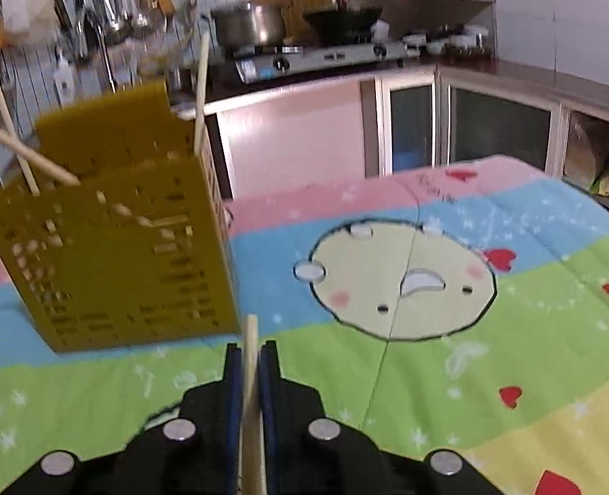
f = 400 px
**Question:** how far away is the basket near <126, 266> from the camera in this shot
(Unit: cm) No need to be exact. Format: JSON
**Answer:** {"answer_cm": 23}

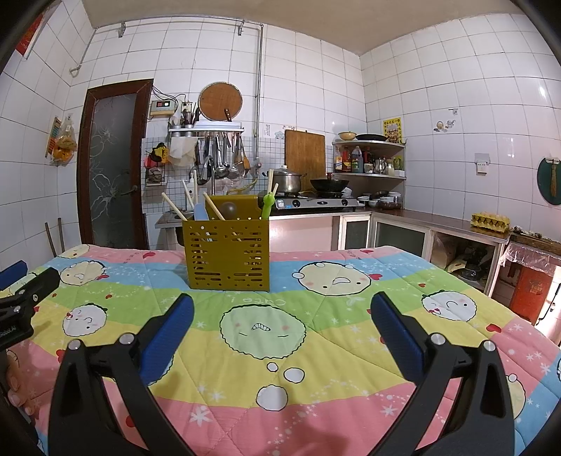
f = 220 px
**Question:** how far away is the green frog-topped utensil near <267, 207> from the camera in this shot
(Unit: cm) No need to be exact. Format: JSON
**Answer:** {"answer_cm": 35}

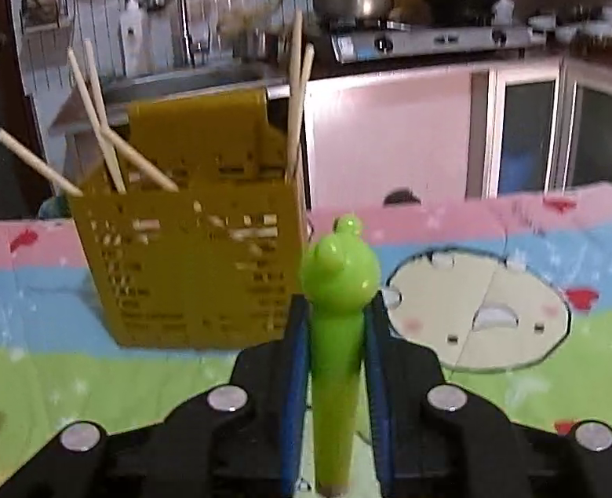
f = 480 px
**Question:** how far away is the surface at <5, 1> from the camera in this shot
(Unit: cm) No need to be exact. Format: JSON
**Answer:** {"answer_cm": 121}

